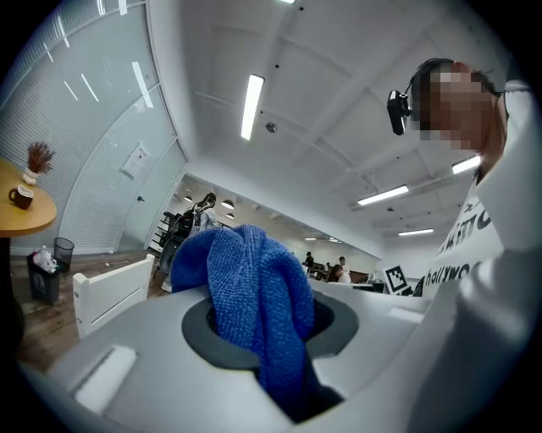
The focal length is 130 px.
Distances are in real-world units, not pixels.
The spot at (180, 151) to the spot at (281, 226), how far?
415.8 centimetres
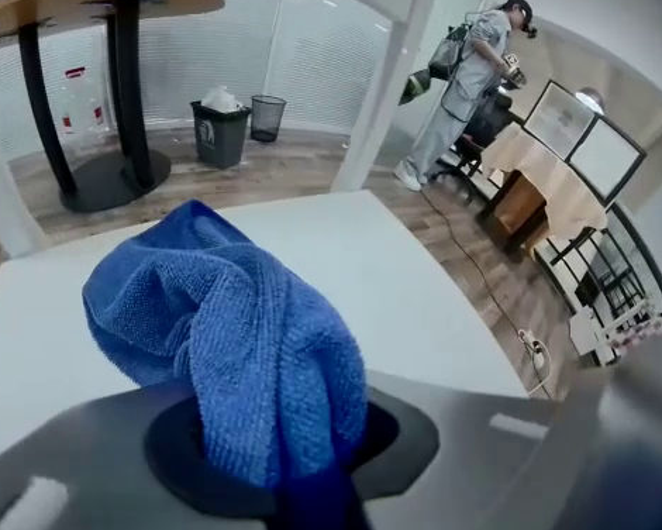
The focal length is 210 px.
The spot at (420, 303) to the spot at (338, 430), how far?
13.7 centimetres
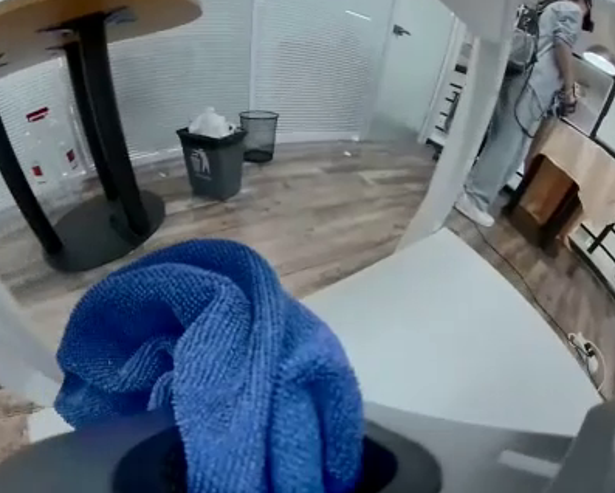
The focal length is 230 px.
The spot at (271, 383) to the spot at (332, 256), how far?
78.2 centimetres
